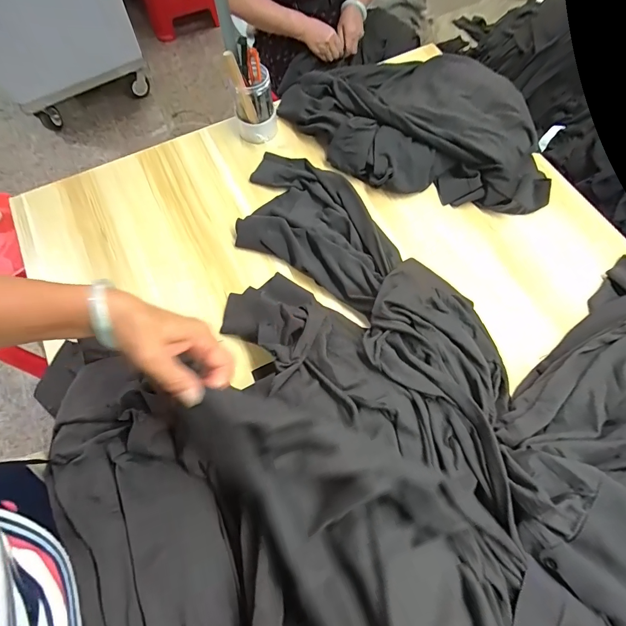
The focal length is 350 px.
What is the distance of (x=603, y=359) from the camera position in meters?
0.500

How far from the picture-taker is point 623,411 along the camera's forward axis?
1.565 ft

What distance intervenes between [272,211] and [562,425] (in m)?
0.562

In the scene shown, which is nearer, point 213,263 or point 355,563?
point 355,563

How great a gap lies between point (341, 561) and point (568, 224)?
684 mm

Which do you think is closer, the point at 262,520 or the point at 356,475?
the point at 356,475

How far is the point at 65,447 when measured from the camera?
0.428 m

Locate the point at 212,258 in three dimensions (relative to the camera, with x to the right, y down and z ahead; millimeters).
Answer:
(-197, -107, 683)

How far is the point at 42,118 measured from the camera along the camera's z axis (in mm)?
1585

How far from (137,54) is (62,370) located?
1.610 meters

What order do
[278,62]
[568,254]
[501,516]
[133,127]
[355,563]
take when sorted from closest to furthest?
[355,563], [501,516], [568,254], [278,62], [133,127]

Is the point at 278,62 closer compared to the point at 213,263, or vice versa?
the point at 213,263

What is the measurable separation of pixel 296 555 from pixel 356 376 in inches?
8.46

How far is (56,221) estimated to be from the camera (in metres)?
0.694

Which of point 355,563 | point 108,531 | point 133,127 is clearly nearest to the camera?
point 355,563

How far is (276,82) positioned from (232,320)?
2.737ft

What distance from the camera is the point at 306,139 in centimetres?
74.2

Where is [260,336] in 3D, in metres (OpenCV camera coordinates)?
(-0.079, 0.036, 0.525)

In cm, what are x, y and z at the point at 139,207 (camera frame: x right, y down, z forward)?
(-34.2, -20.8, 68.9)

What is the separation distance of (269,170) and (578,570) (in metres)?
0.738

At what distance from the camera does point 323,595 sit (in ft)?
1.087

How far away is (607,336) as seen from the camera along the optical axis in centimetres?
51.2

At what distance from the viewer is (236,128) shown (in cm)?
70.5
